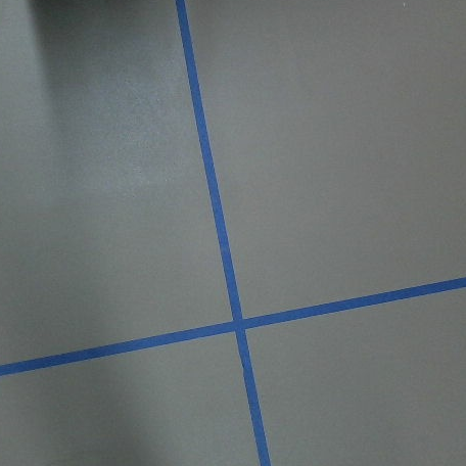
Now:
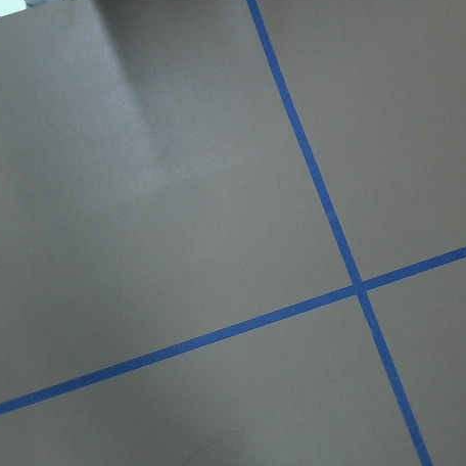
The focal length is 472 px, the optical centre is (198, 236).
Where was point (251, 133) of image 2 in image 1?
[161, 157]
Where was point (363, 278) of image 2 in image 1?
[244, 316]
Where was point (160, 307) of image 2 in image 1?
[41, 316]
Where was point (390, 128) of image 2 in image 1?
[298, 173]
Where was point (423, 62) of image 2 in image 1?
[341, 113]
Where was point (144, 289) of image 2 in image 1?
[28, 296]
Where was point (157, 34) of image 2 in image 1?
[86, 44]
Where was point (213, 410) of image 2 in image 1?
[75, 425]
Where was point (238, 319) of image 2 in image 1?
[116, 339]
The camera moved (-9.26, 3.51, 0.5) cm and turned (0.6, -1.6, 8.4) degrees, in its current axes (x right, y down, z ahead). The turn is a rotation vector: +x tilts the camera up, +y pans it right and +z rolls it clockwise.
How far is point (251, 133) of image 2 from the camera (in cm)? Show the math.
Same point in image 1: (161, 157)
Lens distortion: small
With the camera's turn undone = (161, 157) rotated by (-0.6, 1.6, -8.4) degrees = (164, 167)
Parallax in x = 164 - 251 = -87 px
Pixels from centre = 164 - 198 = -34 px
Depth = (focal length * move right - pixels from centre * move ahead) / parallax = (472 * (-9.26) - (-34) * 0.5) / (-87) = (-4370.72 - (-17)) / (-87) = -4353.72 / (-87) = 50.0 cm
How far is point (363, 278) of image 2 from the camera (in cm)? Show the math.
Same point in image 1: (244, 316)
Lens distortion: small
With the camera's turn undone = (244, 316) rotated by (-0.6, 1.6, -8.4) degrees = (269, 313)
Parallax in x = 269 - 363 = -94 px
Pixels from centre = 269 - 198 = 71 px
Depth = (focal length * move right - pixels from centre * move ahead) / parallax = (472 * (-9.26) - 71 * 0.5) / (-94) = (-4370.72 - 35.5) / (-94) = -4406.22 / (-94) = 46.9 cm
